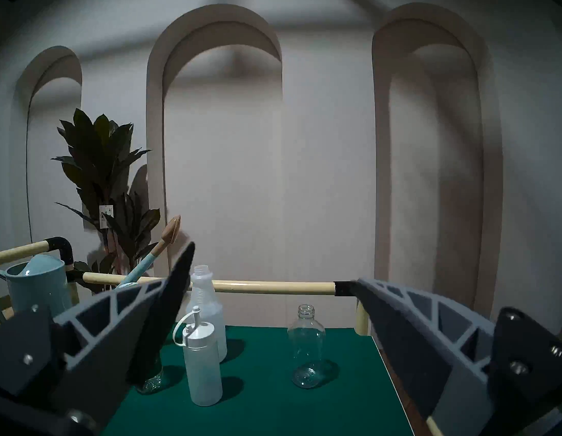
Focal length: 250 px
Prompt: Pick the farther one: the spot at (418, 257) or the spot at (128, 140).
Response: The spot at (418, 257).

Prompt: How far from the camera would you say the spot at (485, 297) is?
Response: 1.43 meters.

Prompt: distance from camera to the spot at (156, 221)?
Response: 1.36 meters.

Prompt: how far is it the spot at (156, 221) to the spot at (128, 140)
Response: 0.51 meters.

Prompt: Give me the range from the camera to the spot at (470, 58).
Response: 1.39 meters.

